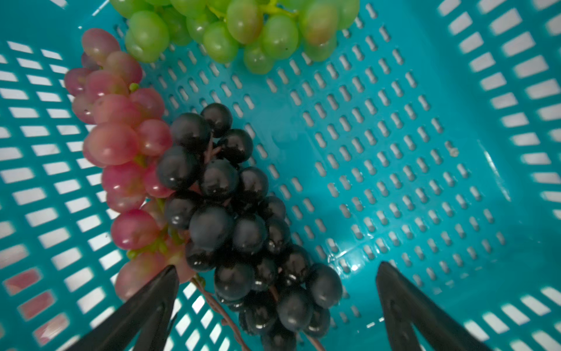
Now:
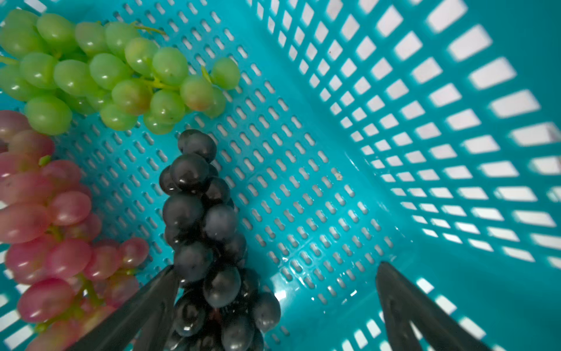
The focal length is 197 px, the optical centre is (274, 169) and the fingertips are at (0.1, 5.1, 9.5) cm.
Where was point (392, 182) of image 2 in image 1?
[539, 164]
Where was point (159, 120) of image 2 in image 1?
[268, 52]
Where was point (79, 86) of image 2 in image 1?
[188, 2]
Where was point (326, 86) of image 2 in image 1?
[481, 29]
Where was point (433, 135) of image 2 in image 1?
out of view
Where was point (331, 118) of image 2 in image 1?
[464, 77]
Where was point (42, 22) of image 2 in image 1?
out of view
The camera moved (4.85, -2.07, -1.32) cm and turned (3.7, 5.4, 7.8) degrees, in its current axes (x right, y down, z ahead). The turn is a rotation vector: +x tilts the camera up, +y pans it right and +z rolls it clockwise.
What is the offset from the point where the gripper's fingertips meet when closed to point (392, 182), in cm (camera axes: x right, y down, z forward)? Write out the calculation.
Match in image 1: (539, 164)
Lens distortion: small
Without the rotation = (539, 164) rotated by (-3.7, -5.4, -7.8) degrees = (490, 146)
Disparity in x = 490 - 392 = 98 px
Pixels from centre = 490 - 274 = 216 px
Depth = (focal length × move right - pixels from centre × move ahead) / disparity = (197 × 4.85 - 216 × (-1.32)) / 98 = (955.45 - (-285.12)) / 98 = 1240.57 / 98 = 12.7 cm
Right of the camera = (x - centre x) × depth / focal length = (392 - 274) × 12.7 / 197 = 7.6 cm
Down from the camera = (y - centre y) × depth / focal length = (182 - 169) × 12.7 / 197 = 0.8 cm
From the fingertips = (right, down, depth) - fingertips = (7.6, 0.8, 12.7) - (0.1, 5.1, 9.5) = (7.5, -4.3, 3.2) cm
Between the fingers? no
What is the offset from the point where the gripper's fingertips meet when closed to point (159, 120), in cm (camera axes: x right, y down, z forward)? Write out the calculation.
Match in image 1: (268, 52)
Lens distortion: small
Without the rotation = (268, 52) rotated by (-3.7, -5.4, -7.8) degrees = (235, 70)
Disparity in x = 235 - 159 = 76 px
Pixels from centre = 235 - 274 = -39 px
Depth = (focal length × move right - pixels from centre × move ahead) / disparity = (197 × 4.85 - (-39) × (-1.32)) / 76 = (955.45 - 51.48) / 76 = 903.97 / 76 = 11.9 cm
Right of the camera ≈ -7.0 cm
Down from the camera ≈ -2.7 cm
From the fingertips = (right, down, depth) - fingertips = (-7.0, -2.7, 11.9) - (0.1, 5.1, 9.5) = (-7.1, -7.8, 2.4) cm
Between the fingers? no
